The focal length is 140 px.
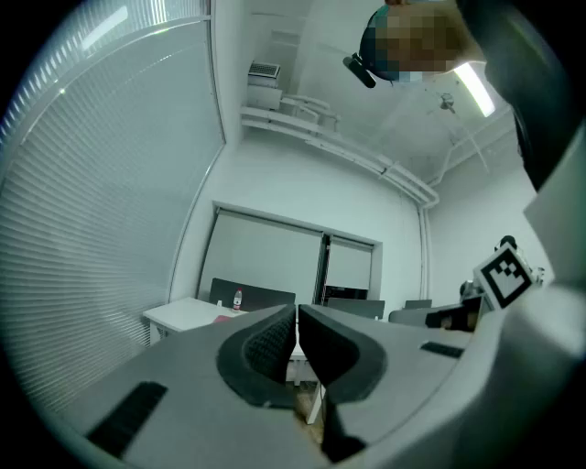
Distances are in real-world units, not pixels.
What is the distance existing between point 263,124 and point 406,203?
2.806 meters

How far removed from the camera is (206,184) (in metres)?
1.208

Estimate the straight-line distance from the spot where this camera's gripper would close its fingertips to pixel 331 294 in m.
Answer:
1.815

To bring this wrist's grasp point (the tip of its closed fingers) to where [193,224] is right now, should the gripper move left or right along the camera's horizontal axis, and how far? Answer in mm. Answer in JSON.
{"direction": "left", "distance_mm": 975}

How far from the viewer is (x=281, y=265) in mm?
1554

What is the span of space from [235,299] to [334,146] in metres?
2.159

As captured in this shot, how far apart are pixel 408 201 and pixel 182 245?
358.7 centimetres

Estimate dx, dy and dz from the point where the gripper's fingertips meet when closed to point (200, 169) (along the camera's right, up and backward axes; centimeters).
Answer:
(-88.9, 64.5, -94.1)

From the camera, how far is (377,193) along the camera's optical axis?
2066 millimetres

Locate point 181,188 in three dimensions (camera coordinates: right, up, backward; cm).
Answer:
(-90.3, 35.6, -87.8)

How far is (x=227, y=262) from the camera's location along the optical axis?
4.683 feet

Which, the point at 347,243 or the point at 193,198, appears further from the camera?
the point at 347,243

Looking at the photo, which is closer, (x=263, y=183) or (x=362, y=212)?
(x=263, y=183)

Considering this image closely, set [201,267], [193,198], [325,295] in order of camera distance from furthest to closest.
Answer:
[325,295] > [201,267] > [193,198]

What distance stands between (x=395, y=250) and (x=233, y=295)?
87.71 inches

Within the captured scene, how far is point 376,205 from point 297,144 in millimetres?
1590

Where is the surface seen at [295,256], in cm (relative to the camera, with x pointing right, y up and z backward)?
(-0.6, -27.4, -161.9)

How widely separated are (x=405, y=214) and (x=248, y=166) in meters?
2.723

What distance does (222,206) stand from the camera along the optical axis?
151.8 centimetres

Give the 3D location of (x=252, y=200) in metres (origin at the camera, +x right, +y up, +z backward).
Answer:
(-0.502, 0.380, -1.521)

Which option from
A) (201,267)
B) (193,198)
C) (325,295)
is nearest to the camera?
(193,198)

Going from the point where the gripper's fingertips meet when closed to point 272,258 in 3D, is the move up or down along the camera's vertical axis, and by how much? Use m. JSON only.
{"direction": "down", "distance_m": 0.243}

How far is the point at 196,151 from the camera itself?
912 millimetres

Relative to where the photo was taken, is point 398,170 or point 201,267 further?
point 398,170

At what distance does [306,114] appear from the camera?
5.089 ft

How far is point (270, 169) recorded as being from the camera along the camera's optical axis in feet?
5.568

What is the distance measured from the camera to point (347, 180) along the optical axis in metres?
1.959
